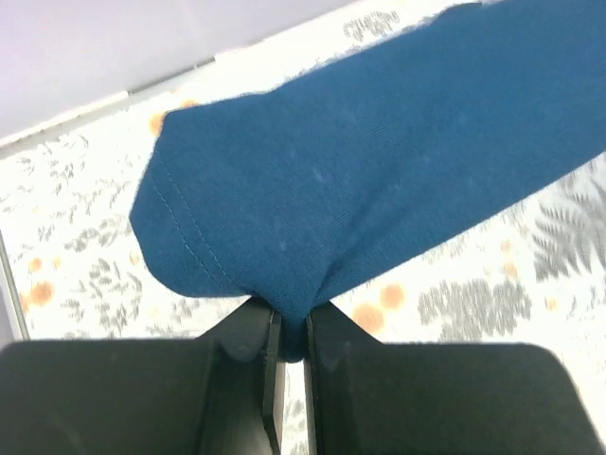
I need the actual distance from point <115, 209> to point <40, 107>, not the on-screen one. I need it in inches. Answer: 6.5 inches
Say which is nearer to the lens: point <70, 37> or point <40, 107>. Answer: point <70, 37>
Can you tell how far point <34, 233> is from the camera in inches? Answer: 18.2 inches
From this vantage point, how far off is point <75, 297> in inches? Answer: 17.6 inches
